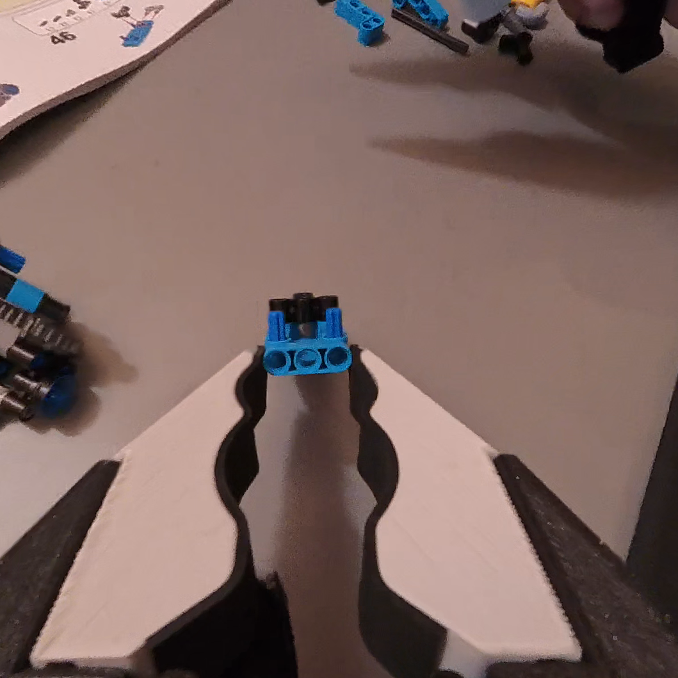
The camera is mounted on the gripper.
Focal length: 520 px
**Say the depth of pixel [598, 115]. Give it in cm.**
29.4 centimeters

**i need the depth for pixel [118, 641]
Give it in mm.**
58 millimeters

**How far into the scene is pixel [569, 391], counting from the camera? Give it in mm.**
204 millimeters

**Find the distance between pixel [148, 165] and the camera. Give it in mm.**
228 millimeters

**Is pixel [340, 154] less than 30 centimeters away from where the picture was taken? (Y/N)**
Y

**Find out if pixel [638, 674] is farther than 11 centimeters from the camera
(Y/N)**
N

